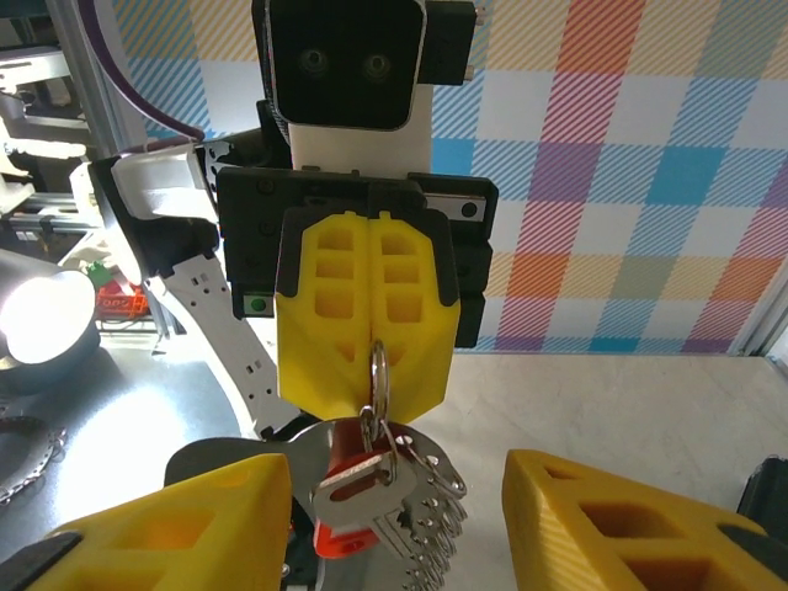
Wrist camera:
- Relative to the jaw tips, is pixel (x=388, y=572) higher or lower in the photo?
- Lower
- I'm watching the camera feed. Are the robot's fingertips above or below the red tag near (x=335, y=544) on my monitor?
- Above
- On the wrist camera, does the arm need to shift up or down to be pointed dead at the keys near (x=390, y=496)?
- Down
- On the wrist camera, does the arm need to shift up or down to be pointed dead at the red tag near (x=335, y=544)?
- Down
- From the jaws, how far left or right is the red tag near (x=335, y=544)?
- 1.5 centimeters left
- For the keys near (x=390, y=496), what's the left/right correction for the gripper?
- 0.1 centimeters left
